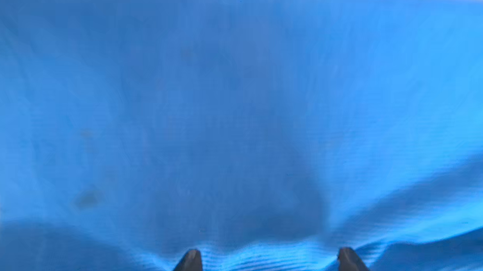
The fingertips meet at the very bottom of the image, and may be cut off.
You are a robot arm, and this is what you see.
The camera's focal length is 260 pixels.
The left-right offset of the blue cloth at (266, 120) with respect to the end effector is 0.1 cm left.
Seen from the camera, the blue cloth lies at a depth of 9.9 cm.
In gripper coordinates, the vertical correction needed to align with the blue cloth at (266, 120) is 4.2 cm up.
